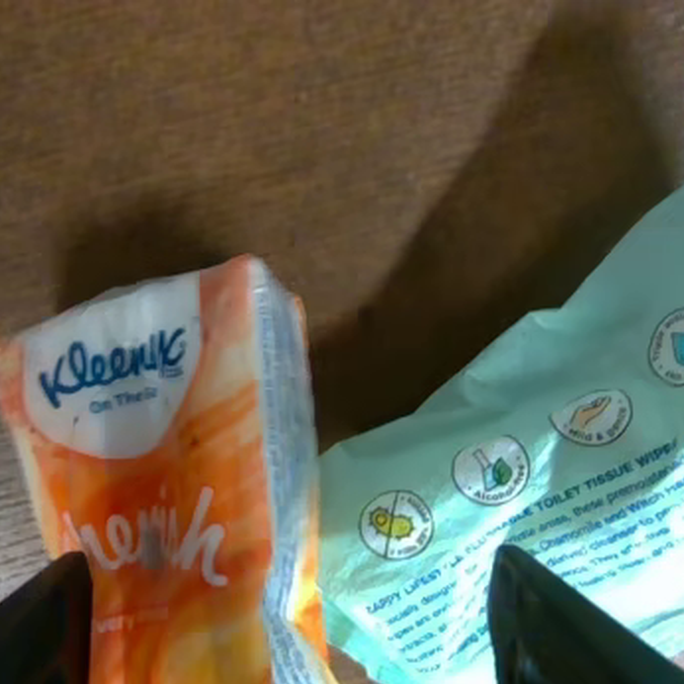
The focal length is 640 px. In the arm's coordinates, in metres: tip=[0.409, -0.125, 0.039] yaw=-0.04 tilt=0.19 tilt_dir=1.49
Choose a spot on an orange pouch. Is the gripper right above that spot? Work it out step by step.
Orange pouch: at (157, 396)
Where the gripper would land: (289, 584)
Gap right in the image ≈ -0.021 m
Gap up in the image ≈ 0.025 m
Image right, in the arm's axes = (cos(yaw), sin(yaw)) = (cos(-0.04), sin(-0.04)) = (0.999, -0.040)
Image up, in the arm's axes = (-sin(yaw), cos(yaw)) = (0.040, 0.999)
Move = gap right * image right + gap up * image up = -0.021 * (0.999, -0.040) + 0.025 * (0.040, 0.999) = (-0.020, 0.026) m
Goal = tip + move = (0.409, -0.125) + (-0.020, 0.026) = (0.389, -0.099) m
Distance to move = sqrt((-0.020)^2 + 0.026^2) = 0.033 m
Lined up (within 0.02 m)? 0.033 >= 0.02, so no
